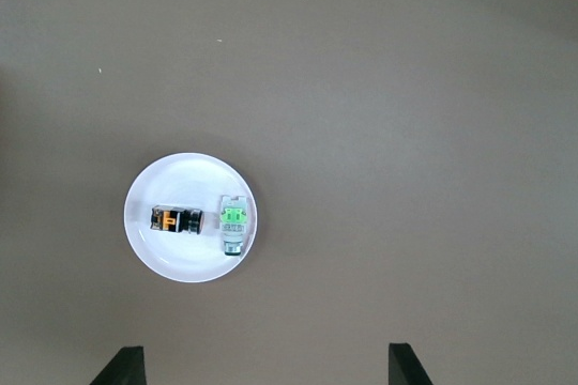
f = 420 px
For the fingertips to meet the plate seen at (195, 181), what sideways, vertical and forward/back shift is required? (in mm) Answer: 123 mm left; 40 mm up; 427 mm forward
